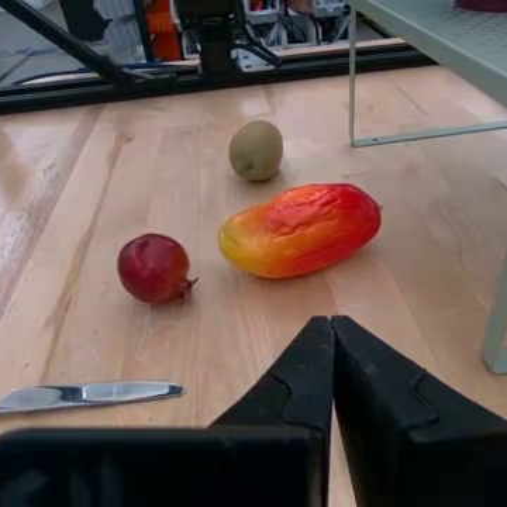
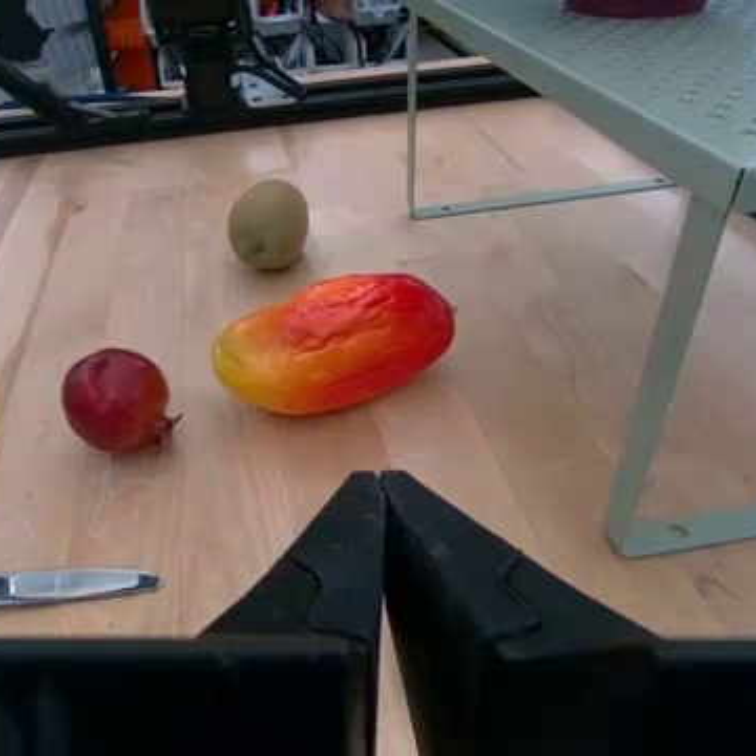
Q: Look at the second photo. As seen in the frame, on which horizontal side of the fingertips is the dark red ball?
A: left
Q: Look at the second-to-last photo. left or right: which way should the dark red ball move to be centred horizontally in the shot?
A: right
